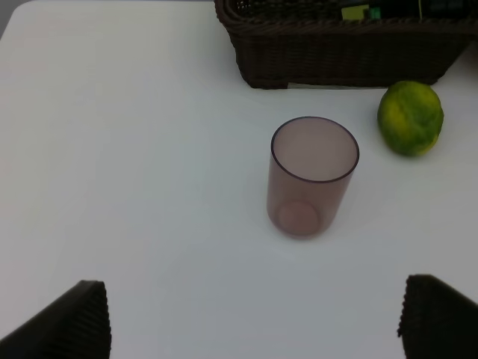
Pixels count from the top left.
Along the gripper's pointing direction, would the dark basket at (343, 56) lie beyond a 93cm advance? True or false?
False.
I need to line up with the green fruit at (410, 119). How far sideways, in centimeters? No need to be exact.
16cm right.
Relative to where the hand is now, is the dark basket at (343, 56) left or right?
Right.
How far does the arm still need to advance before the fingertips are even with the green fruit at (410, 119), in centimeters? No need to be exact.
32cm.
